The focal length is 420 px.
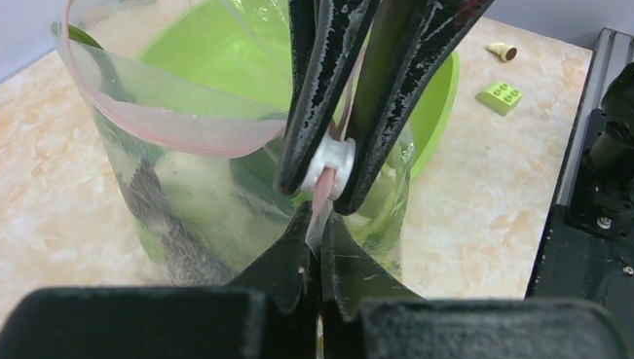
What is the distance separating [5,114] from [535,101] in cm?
70.5

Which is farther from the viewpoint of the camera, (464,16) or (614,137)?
(614,137)

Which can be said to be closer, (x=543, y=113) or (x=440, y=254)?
(x=440, y=254)

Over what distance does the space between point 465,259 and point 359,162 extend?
0.371 m

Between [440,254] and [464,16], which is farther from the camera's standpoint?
[440,254]

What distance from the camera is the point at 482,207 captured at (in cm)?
46.5

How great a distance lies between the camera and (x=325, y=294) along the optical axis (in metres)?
0.079

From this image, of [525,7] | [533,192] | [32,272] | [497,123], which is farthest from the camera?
[525,7]

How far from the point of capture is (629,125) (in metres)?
0.407

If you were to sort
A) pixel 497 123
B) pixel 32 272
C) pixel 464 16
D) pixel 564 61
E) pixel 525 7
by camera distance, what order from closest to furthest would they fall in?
pixel 464 16
pixel 32 272
pixel 497 123
pixel 564 61
pixel 525 7

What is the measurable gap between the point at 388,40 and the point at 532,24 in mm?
764

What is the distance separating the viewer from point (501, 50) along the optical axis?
61.8cm

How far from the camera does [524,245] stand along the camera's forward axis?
1.440ft

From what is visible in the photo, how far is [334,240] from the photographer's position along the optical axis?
108 mm

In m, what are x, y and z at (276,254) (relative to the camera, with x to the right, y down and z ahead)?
(-0.010, 0.017, 0.099)

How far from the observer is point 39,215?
0.453 metres

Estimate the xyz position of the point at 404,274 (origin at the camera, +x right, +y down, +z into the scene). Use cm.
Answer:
(8.6, 9.4, 41.9)

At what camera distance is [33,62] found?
631 millimetres

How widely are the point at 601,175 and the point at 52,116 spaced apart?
26.51 inches

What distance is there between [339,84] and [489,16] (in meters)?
0.772

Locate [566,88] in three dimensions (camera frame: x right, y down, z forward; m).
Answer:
(0.353, -0.130, 0.585)

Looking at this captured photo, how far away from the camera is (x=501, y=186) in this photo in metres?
0.482

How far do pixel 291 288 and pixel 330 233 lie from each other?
3.4 centimetres
